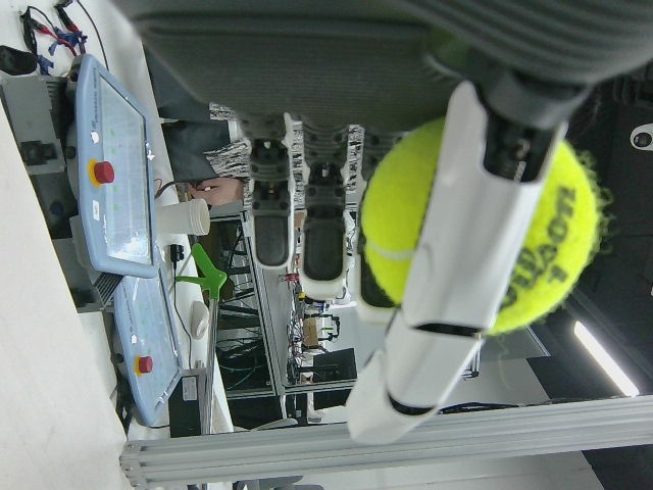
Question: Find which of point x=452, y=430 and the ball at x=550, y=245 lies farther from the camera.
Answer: point x=452, y=430

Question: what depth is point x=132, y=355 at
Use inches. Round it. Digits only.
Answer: 32

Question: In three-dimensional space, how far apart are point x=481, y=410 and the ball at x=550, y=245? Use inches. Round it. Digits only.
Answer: 23

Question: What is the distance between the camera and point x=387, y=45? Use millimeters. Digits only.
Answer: 78

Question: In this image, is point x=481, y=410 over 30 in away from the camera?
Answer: No.

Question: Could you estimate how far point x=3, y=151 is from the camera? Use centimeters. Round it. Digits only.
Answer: 47

